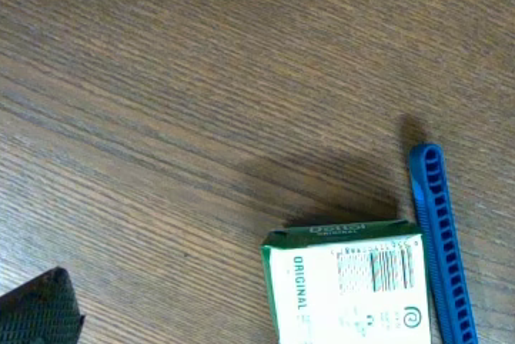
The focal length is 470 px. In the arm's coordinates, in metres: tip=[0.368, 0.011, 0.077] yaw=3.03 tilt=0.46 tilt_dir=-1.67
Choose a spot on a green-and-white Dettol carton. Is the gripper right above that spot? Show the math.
Green-and-white Dettol carton: pixel (347, 284)
Where the gripper would land: (303, 214)
Error right in the picture ≈ 0.015 m
Error up in the picture ≈ -0.018 m
Picture right, in the arm's axes = (cos(yaw), sin(yaw)) = (cos(3.03), sin(3.03)) = (-0.994, 0.111)
Picture up, in the arm's axes = (-sin(yaw), cos(yaw)) = (-0.111, -0.994)
Move = error right × picture right + error up × picture up = 0.015 × (-0.994, 0.111) + (-0.018) × (-0.111, -0.994) = (-0.013, 0.020) m
New position = tip + move = (0.368, 0.011) + (-0.013, 0.020) = (0.355, 0.031) m
Length of the move = √((-0.013)² + 0.020²) = 0.024 m
Lined up (within 0.02 m)? 0.024 ≥ 0.02, so no
